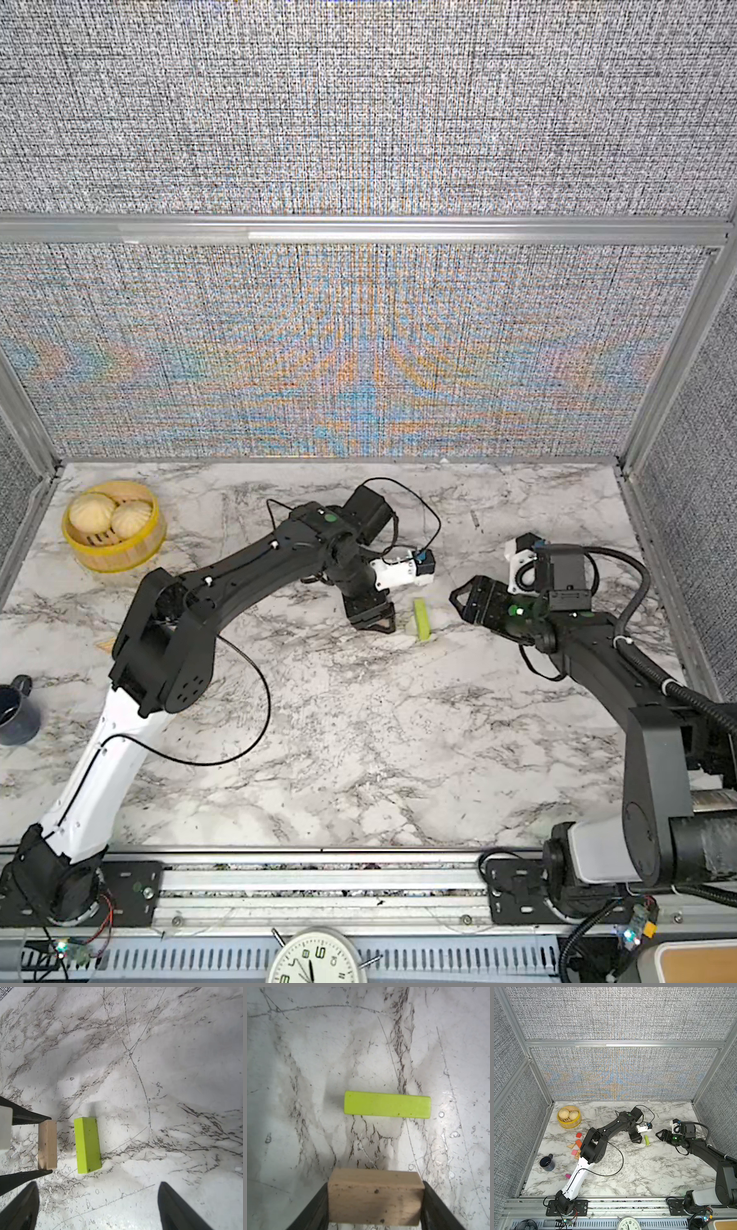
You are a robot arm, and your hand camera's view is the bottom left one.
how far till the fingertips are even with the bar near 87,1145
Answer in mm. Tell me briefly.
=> The gripper's remaining advance to be level with the bar near 87,1145 is 79 millimetres.
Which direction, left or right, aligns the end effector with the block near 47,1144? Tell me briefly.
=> Aligning the TCP with the block near 47,1144 requires a shift to the left.
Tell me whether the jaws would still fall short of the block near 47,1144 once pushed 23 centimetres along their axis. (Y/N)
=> N
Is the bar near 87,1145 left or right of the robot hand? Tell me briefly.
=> The lateral correction needed for the bar near 87,1145 is to the left.
